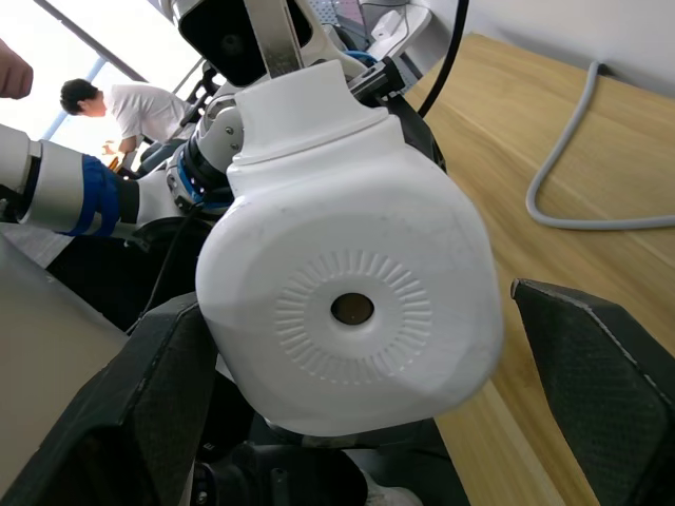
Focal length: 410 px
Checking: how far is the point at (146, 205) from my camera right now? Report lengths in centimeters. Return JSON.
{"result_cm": 34.1}
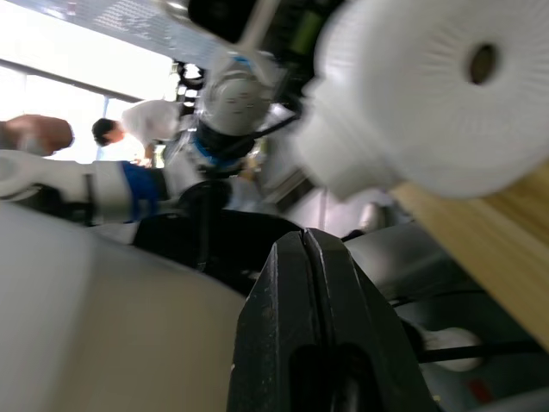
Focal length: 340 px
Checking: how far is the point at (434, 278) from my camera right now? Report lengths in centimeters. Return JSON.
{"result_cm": 45.9}
